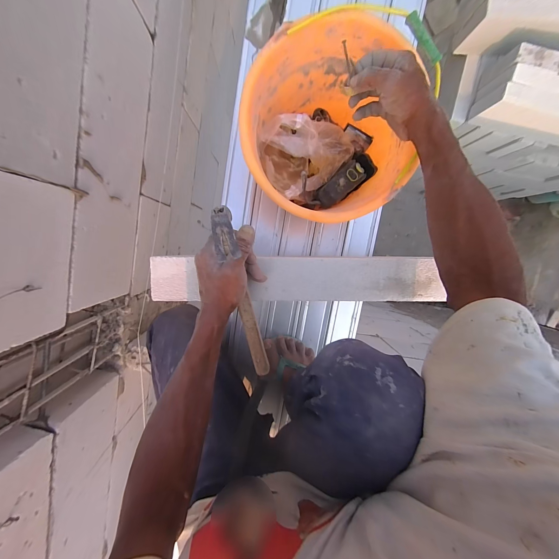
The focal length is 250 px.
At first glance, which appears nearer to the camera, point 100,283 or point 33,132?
point 33,132

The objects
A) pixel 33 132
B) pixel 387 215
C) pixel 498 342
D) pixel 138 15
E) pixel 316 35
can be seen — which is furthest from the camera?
pixel 387 215

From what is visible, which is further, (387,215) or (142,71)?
(387,215)

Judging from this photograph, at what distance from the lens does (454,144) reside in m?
0.315

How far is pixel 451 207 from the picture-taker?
1.022 feet

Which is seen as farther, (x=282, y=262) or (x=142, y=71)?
(x=142, y=71)

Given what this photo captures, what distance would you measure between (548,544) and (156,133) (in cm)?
82.9

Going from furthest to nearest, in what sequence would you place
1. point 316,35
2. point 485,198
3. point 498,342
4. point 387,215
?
1. point 387,215
2. point 316,35
3. point 485,198
4. point 498,342

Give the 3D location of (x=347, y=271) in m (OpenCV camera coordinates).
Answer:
(0.117, -0.013, 0.422)

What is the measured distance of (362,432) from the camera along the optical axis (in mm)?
206

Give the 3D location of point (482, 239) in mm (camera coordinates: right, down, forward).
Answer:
(237, -46, 288)

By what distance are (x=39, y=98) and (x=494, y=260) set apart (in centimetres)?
60.6

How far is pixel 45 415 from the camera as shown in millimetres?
472

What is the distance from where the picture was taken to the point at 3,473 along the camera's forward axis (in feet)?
1.234

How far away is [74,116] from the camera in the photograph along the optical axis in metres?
0.386

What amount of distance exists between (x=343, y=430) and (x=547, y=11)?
67.14 inches

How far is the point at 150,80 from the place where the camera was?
1.853ft

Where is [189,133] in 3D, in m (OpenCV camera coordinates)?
(-0.312, -0.504, 0.852)

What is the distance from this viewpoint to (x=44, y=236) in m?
0.374

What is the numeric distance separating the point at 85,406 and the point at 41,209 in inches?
16.74

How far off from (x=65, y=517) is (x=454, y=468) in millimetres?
780

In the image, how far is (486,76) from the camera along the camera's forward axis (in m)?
1.084

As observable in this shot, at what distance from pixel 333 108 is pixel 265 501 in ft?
2.279
